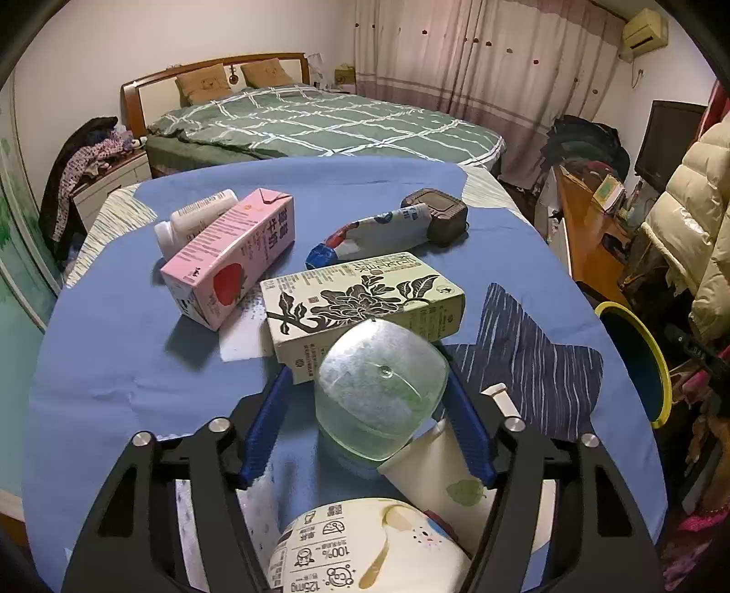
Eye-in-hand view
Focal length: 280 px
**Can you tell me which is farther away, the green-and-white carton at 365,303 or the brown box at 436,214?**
brown box

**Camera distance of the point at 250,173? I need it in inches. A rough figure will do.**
13

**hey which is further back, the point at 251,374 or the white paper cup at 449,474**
point at 251,374

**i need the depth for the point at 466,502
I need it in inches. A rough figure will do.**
4

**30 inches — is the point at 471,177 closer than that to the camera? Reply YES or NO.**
YES.

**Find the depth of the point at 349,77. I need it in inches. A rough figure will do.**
103

